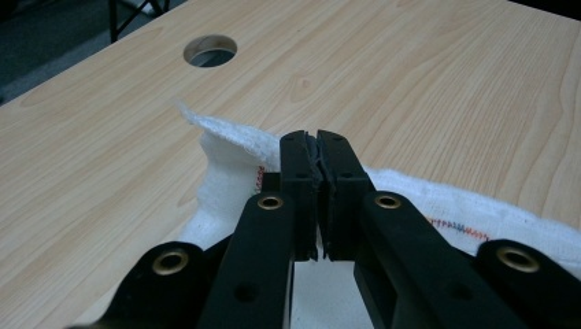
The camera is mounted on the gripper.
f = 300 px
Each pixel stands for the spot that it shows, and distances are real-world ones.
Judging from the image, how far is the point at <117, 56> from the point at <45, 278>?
Close to 19.7 cm.
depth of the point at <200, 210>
Looks like 18.4 cm.
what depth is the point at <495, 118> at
Around 22.5 cm.
